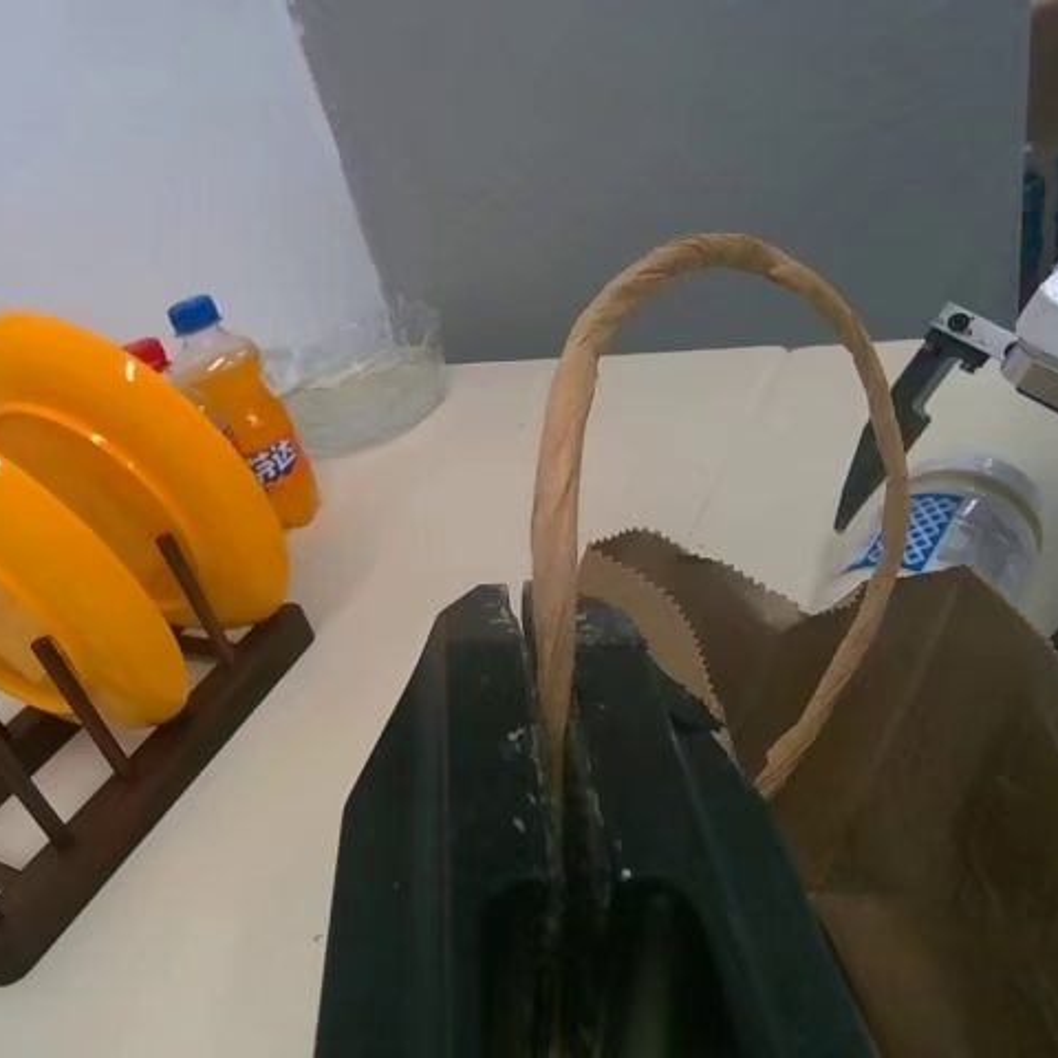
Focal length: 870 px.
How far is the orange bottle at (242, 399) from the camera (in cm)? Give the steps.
True span ~ 14.9 cm
Edge pixels: (173, 307), (319, 501)
Span in the image = sqrt((319 - 173)**2 + (501 - 307)**2) = 243 px
Depth = focal length * true span / span in the image = 870 * 14.9 / 243 = 53.3 cm
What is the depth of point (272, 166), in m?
0.72
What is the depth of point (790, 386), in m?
0.54
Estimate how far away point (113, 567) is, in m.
0.30
